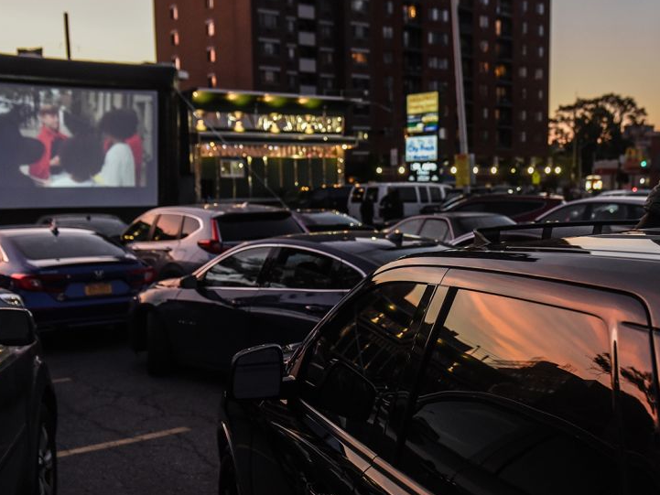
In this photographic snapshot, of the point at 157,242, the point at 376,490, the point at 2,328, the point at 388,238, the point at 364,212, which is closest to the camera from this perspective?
the point at 376,490

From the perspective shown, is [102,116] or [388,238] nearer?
[388,238]

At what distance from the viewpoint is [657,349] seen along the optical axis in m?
1.16

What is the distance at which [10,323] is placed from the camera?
11.7 feet

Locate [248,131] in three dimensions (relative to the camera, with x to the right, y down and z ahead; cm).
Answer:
(-498, -717, 4778)

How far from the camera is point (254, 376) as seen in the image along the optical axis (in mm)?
2633

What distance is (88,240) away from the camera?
10.4 metres

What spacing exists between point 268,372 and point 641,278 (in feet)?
5.20

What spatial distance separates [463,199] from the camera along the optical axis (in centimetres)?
1689

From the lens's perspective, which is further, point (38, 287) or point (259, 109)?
point (259, 109)

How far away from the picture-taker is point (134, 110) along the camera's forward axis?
28784mm

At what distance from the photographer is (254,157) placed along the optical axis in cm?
4829

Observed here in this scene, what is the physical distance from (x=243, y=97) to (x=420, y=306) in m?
46.5

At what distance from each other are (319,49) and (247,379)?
77425mm

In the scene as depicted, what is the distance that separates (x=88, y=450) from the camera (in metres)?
5.65

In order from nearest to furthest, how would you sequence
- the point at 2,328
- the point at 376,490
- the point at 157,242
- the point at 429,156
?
the point at 376,490
the point at 2,328
the point at 157,242
the point at 429,156

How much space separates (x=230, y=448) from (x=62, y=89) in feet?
88.4

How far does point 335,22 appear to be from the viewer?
79.6 metres

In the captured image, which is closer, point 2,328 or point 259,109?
point 2,328

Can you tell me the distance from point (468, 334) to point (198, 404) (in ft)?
17.8

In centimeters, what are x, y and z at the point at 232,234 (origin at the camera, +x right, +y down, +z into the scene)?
(-135, -18, 1084)

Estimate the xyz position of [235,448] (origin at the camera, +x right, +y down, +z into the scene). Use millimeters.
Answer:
(-375, 806, 3078)

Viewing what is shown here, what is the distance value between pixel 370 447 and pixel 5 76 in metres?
28.0
